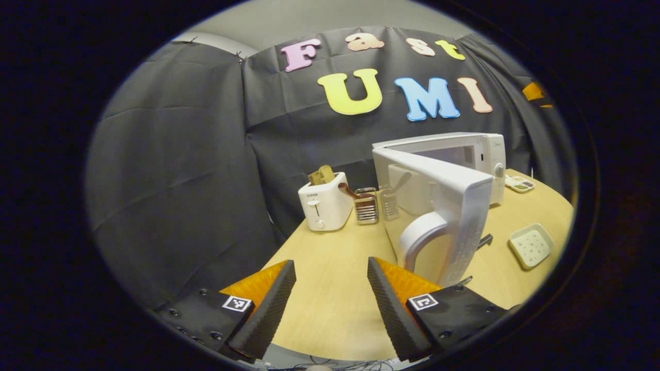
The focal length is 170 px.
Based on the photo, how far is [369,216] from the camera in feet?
1.799

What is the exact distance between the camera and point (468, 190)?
0.081m

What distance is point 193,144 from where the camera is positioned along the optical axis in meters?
0.529

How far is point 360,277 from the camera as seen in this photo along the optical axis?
312 mm

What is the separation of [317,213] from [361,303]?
1.144 feet

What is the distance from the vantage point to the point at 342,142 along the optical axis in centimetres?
81.0

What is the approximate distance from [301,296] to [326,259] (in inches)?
5.62

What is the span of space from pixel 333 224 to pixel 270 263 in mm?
249

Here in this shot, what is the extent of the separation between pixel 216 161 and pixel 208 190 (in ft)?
0.530

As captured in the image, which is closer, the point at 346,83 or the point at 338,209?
the point at 338,209

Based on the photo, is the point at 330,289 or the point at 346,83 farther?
the point at 346,83

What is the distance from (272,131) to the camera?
0.824 metres

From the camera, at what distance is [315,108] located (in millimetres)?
788

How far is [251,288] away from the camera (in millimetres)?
84

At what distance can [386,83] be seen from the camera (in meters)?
0.711

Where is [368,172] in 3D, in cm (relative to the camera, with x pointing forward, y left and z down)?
(82.1, -19.7, -8.7)

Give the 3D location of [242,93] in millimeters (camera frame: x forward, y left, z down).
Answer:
(766, 556, -680)

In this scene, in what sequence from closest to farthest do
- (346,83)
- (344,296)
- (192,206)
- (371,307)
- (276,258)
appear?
(371,307) < (344,296) < (276,258) < (192,206) < (346,83)

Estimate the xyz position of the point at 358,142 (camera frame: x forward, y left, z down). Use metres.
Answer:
(0.801, -0.142, -0.262)

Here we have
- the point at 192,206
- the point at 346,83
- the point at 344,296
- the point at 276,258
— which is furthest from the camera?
the point at 346,83

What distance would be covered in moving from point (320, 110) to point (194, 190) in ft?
2.521

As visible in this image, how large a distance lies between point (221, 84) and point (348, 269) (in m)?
1.185

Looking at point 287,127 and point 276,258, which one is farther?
point 287,127
